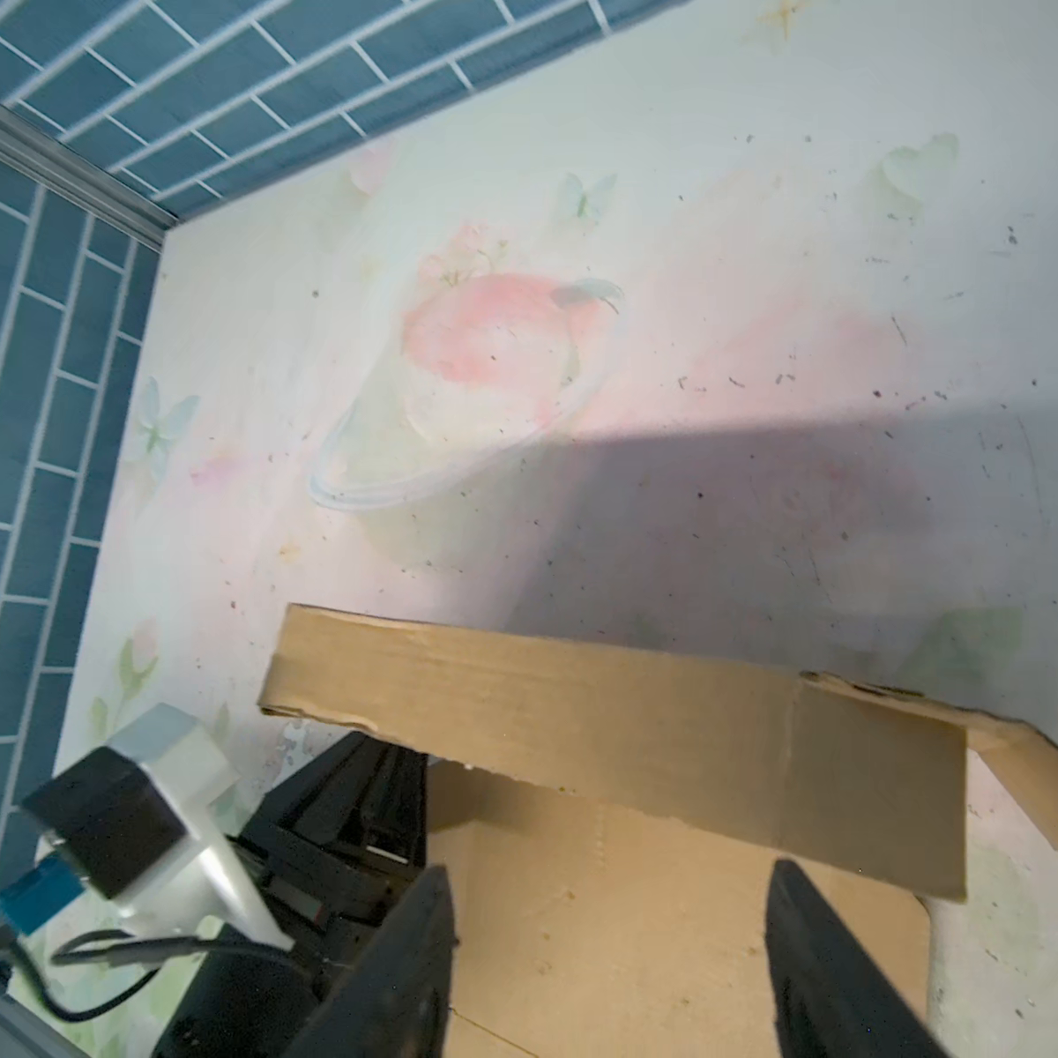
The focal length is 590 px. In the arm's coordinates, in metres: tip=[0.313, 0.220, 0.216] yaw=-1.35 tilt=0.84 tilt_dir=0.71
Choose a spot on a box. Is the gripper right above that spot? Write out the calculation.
Box: at (571, 887)
Spot straight below the gripper: (805, 779)
Gap right in the picture ~ -0.121 m
Gap up in the picture ~ -0.054 m
Picture right, in the arm's axes = (cos(yaw), sin(yaw)) = (cos(-1.35), sin(-1.35)) = (0.219, -0.976)
Picture up, in the arm's axes = (-sin(yaw), cos(yaw)) = (0.976, 0.219)
Move = gap right * picture right + gap up * picture up = -0.121 * (0.219, -0.976) + (-0.054) * (0.976, 0.219) = (-0.079, 0.106) m
Target = tip + move = (0.313, 0.220) + (-0.079, 0.106) = (0.234, 0.326) m
Length of the move = sqrt((-0.079)**2 + 0.106**2) = 0.132 m
Lined up (within 0.02 m)? 0.132 >= 0.02, so no
